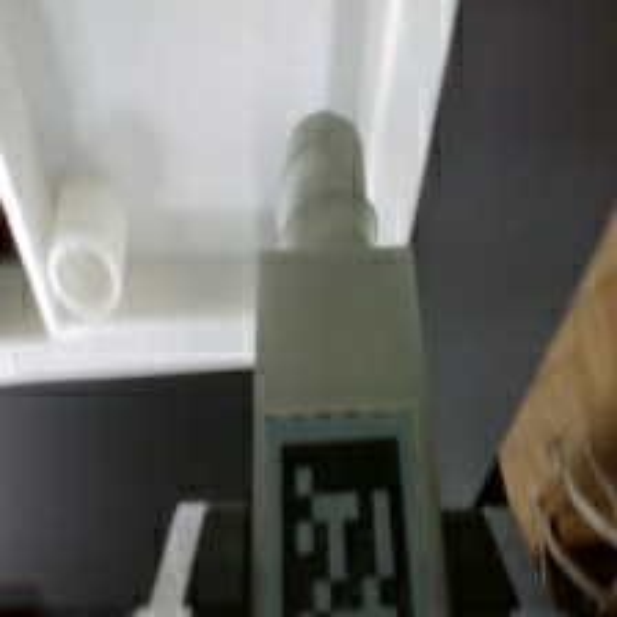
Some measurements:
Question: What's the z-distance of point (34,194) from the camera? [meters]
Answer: Point (34,194) lies at roughly 0.202 meters from the camera.

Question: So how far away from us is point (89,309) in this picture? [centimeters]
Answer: The depth of point (89,309) is 21.8 centimeters.

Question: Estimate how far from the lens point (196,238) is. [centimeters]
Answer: Along the camera's viewing axis, point (196,238) is 24.2 centimeters out.

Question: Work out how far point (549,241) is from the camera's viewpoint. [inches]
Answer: Point (549,241) lies at roughly 11.0 inches from the camera.

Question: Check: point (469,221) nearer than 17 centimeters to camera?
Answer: no

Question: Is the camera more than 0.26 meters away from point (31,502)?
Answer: yes

